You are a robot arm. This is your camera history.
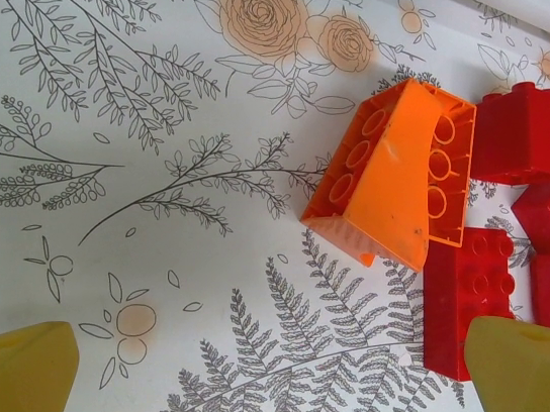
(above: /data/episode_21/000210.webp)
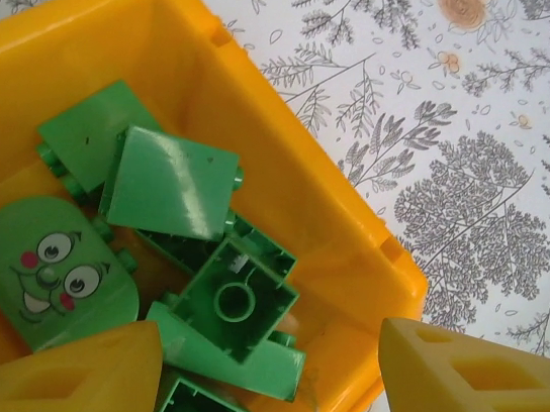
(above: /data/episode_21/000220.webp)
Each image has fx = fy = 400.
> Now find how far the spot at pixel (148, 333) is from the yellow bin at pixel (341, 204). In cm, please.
6.9
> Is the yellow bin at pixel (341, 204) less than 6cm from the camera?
No
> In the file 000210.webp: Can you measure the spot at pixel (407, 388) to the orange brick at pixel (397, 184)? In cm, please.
9.5
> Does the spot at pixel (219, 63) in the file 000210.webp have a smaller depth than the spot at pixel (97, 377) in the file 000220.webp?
No
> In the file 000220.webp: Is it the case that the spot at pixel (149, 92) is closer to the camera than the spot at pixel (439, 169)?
Yes
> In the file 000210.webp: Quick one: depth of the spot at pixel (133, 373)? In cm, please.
13.2
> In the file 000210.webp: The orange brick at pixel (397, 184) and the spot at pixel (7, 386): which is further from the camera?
orange brick at pixel (397, 184)
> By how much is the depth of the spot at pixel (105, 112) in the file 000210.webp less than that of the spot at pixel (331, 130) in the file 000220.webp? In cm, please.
8.9
